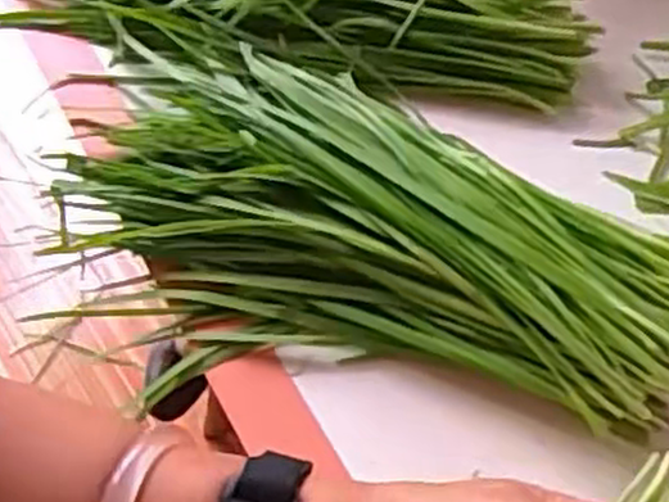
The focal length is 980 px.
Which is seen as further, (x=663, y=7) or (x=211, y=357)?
(x=663, y=7)

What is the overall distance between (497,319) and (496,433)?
5.1 centimetres

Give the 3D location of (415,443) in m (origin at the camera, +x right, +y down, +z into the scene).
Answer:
(0.036, 0.086, 0.448)

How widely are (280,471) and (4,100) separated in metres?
1.353

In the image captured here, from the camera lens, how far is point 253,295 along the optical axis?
1.526ft

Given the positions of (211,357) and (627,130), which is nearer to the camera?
(211,357)

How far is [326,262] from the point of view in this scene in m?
0.462

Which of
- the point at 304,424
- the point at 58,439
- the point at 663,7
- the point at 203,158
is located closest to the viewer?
the point at 58,439

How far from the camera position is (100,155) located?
0.517 meters

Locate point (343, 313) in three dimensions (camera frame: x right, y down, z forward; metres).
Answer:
(0.004, 0.029, 0.460)

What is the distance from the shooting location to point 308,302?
0.461 meters

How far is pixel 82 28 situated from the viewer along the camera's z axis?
570mm

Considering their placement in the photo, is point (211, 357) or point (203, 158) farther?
point (203, 158)

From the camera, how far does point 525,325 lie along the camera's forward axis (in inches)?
17.63

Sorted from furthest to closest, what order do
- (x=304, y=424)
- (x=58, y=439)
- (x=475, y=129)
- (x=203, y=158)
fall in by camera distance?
(x=475, y=129), (x=203, y=158), (x=304, y=424), (x=58, y=439)

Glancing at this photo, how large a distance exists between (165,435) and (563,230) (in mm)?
208

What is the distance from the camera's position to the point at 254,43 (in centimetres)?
55.7

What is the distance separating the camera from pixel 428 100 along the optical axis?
55.5 centimetres

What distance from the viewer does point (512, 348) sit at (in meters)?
0.449

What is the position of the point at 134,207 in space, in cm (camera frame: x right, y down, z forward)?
(-10.3, -2.2, 49.5)

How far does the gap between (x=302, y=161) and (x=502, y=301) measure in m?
0.118

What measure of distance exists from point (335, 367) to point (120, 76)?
225 millimetres

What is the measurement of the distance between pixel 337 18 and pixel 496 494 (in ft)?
1.003
